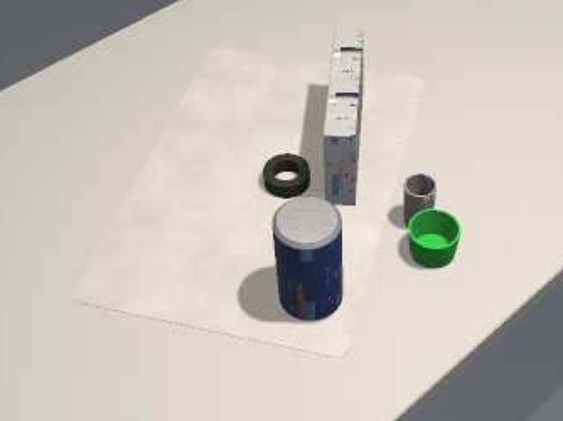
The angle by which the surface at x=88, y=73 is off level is 0°.
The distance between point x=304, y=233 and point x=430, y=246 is 16.1 cm.
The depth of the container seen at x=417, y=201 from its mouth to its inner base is 5.5 cm.
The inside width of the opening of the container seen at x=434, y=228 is 5.0 cm.
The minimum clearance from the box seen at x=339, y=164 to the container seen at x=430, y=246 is 7.8 cm.
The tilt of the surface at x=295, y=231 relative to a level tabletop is 1°.
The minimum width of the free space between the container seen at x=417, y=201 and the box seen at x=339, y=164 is 5.5 cm.
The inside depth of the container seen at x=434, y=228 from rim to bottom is 3.5 cm.
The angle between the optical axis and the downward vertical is 42°.
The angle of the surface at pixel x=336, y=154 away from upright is 0°.
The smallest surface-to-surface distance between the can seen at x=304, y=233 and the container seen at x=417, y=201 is 10.6 cm.
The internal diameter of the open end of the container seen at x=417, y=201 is 3.1 cm.
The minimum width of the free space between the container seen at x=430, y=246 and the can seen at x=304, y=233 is 8.2 cm.
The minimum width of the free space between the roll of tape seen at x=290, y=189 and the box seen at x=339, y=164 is 2.0 cm.
